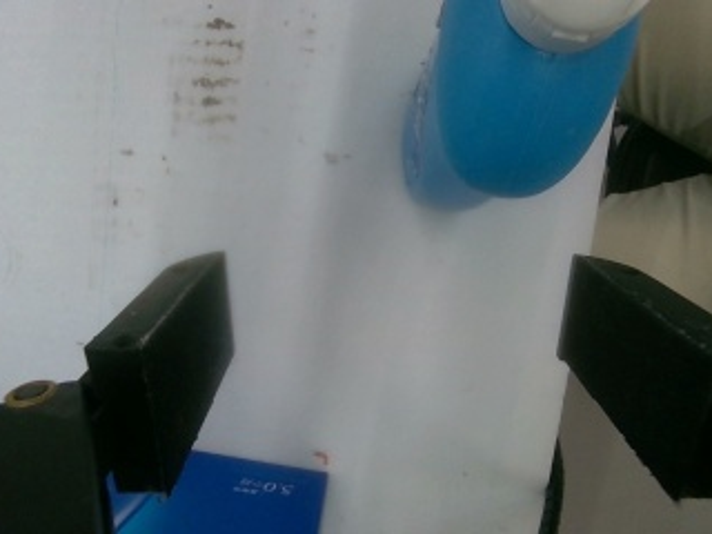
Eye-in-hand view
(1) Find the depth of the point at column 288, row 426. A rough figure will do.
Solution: roughly 307 mm
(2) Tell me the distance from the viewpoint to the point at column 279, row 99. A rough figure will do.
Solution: roughly 288 mm
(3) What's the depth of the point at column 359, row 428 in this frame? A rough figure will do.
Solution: roughly 305 mm
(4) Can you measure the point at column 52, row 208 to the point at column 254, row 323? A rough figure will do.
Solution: roughly 146 mm
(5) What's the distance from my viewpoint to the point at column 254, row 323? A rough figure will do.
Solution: roughly 302 mm
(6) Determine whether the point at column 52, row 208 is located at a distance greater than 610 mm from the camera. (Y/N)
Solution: N
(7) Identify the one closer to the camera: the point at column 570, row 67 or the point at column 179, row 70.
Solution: the point at column 570, row 67
